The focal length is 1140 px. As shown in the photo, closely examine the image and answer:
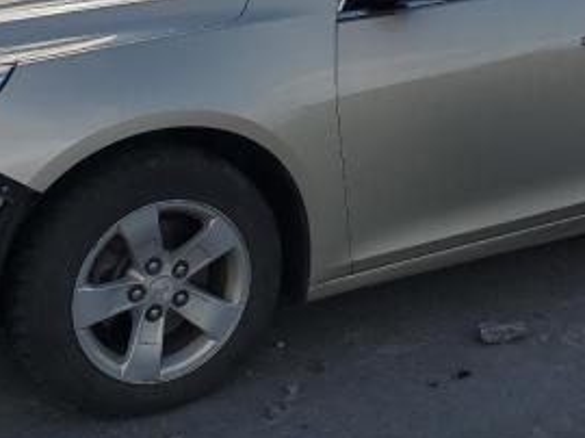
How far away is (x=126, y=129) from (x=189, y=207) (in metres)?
0.31

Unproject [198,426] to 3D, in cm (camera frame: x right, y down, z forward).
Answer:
(-26, 58, 332)

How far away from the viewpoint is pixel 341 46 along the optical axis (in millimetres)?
3321

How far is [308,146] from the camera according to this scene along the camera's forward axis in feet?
10.9

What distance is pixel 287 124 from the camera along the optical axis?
10.7 ft

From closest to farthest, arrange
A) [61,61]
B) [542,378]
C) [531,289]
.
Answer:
[61,61]
[542,378]
[531,289]

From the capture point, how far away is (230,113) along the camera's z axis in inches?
124

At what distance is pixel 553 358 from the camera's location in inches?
145

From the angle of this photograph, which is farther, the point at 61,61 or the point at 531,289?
the point at 531,289

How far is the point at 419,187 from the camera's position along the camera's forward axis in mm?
3558

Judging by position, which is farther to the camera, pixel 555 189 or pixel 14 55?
pixel 555 189

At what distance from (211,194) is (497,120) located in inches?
39.1

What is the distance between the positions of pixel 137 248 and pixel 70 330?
0.28 meters

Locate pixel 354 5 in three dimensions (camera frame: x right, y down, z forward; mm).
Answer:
(183, -635, 3358)

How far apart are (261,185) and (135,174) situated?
0.46 meters

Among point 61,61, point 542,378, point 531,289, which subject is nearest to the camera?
point 61,61

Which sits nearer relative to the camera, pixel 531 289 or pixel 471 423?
pixel 471 423

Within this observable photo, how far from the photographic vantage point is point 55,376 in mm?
3188

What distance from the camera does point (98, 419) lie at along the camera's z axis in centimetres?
334

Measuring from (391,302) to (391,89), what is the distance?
3.34 ft

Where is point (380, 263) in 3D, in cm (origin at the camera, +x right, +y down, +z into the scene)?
(28, 14, 361)

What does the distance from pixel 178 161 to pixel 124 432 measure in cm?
77

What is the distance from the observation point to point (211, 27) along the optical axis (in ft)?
10.5
